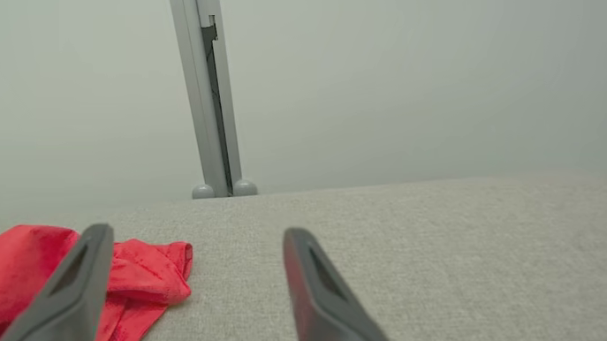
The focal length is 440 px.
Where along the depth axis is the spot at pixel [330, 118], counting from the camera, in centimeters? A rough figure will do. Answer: 66
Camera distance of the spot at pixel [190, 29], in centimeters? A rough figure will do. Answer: 60
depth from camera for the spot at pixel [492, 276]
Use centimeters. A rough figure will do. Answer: 28
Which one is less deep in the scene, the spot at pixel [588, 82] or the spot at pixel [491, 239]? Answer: spot at pixel [491, 239]
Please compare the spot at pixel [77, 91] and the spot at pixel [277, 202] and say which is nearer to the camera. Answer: spot at pixel [277, 202]
